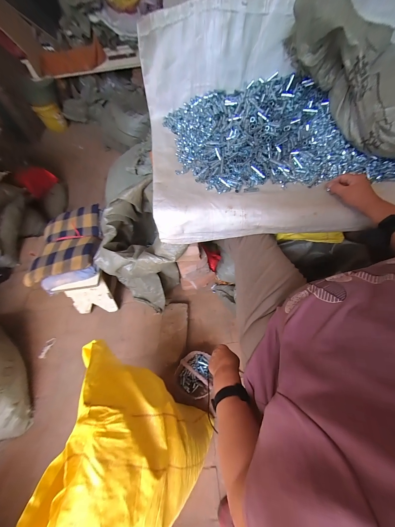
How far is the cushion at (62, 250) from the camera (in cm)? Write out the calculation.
Opposite edges: (97, 204), (25, 286)
Actual size ≈ 43.0 cm
Apparent size = √((97 - 25)² + (286 - 204)²) = 109 px
Focal length ≈ 200 px
Depth = focal length · actual size / apparent size = 200 · 43.0 / 109 = 78.9 cm
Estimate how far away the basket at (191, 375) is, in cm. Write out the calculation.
Opposite edges: (195, 350), (195, 400)
Actual size ≈ 17.7 cm
Apparent size = 400 - 350 = 50 px
Depth = focal length · actual size / apparent size = 200 · 17.7 / 50 = 70.8 cm
